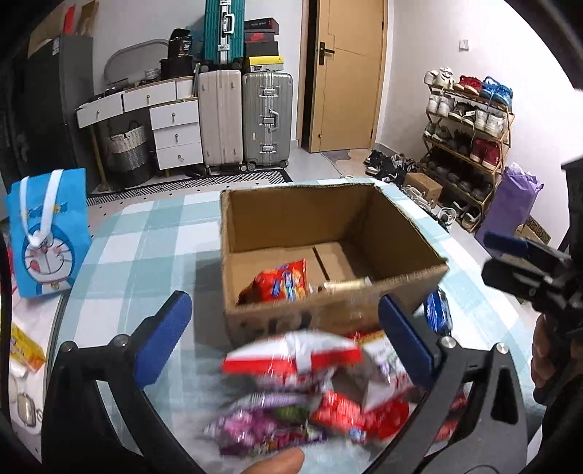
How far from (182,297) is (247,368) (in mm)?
62

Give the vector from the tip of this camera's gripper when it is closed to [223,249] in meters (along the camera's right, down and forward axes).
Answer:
(-0.049, -0.018, 0.046)

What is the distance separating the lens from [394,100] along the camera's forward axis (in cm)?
190.5

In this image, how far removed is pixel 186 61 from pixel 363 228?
158.3 cm

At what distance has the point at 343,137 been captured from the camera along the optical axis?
210.0 centimetres

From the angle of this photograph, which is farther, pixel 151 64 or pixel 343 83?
pixel 343 83

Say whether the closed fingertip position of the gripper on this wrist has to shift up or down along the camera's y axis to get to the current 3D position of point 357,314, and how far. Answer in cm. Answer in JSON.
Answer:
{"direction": "down", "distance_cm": 3.6}

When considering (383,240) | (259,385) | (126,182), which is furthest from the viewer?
(126,182)

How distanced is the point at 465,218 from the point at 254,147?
159.8 centimetres

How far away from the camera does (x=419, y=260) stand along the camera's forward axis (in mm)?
202

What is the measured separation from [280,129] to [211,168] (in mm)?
590

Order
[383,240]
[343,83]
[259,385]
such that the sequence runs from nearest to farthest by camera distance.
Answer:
1. [259,385]
2. [383,240]
3. [343,83]

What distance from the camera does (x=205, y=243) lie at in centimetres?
33.4

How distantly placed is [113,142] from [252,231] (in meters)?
1.617

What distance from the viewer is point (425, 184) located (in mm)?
1270

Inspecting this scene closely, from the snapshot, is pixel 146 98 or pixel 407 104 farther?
pixel 407 104

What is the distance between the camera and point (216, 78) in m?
1.180

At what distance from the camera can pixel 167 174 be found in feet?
5.039

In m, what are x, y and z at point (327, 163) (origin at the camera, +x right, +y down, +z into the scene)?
(0.364, -0.549, 1.851)

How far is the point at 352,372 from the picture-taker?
16.6 centimetres

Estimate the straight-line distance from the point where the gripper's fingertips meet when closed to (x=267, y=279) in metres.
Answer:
0.052

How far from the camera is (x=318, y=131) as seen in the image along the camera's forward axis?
76.02 inches

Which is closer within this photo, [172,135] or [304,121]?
[172,135]

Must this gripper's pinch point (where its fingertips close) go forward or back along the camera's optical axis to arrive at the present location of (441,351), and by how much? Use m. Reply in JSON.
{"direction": "back", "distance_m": 0.075}

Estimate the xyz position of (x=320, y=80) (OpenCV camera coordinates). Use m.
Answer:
(0.305, -1.279, 1.624)

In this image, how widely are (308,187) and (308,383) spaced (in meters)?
0.207

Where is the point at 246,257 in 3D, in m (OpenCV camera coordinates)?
(-0.052, 0.040, 0.300)
